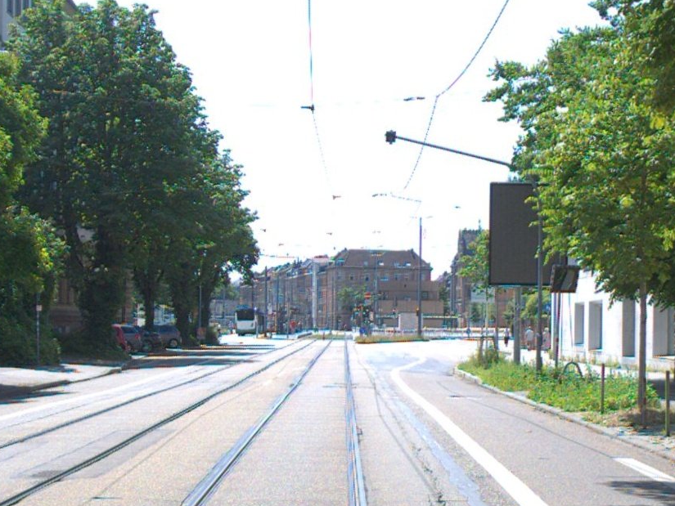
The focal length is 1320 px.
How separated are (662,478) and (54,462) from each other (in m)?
6.87

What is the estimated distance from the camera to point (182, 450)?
54.9 ft

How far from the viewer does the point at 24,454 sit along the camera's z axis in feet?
53.4

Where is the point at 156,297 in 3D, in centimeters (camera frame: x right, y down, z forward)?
(-1044, 244, 7661)

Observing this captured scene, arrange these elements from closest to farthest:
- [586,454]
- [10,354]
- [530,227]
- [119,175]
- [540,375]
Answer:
[586,454] < [540,375] < [530,227] < [10,354] < [119,175]

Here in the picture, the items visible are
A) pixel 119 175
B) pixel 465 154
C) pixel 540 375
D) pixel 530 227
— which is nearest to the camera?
pixel 540 375

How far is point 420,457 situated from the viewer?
1583 centimetres

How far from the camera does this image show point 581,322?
6306 centimetres

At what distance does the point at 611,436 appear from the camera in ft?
65.3

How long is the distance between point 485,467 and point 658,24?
602 cm

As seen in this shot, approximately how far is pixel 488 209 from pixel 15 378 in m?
15.2

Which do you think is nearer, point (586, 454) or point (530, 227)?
point (586, 454)

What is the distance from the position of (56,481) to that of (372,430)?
7535 mm

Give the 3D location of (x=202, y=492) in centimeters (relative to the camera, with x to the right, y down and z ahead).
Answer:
(-129, 218, 1255)

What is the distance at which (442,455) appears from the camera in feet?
52.0

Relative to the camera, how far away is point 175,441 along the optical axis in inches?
709

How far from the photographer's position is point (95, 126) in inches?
2356

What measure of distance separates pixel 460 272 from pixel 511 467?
33.3 meters

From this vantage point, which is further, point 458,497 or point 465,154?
point 465,154

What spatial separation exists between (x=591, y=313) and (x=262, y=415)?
37.7 m

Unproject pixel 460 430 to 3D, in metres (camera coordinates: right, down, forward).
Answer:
(1.88, 2.59, 20.08)

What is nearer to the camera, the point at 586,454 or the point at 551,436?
the point at 586,454

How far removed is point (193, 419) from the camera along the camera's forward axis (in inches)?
881
